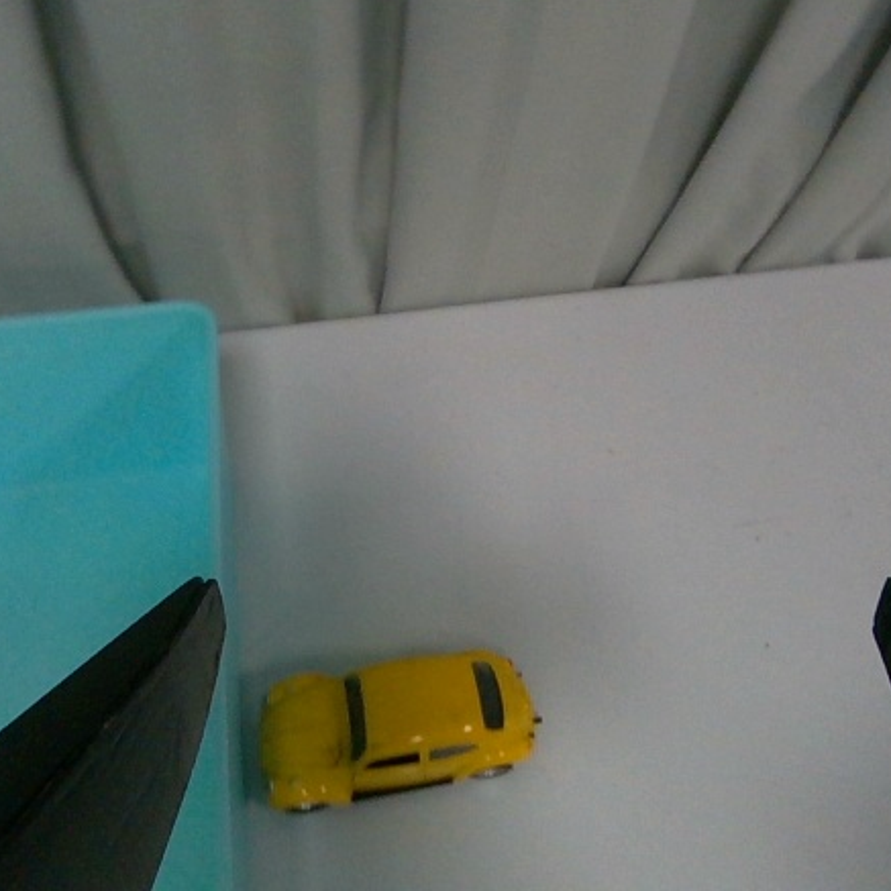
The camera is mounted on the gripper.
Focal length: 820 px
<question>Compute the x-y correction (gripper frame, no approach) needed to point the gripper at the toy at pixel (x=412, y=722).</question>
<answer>27 millimeters to the left, then 171 millimeters down</answer>
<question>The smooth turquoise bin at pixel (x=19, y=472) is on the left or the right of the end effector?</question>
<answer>Left</answer>
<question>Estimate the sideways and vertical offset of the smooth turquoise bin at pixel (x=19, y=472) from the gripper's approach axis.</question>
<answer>206 millimeters to the left, then 133 millimeters down</answer>
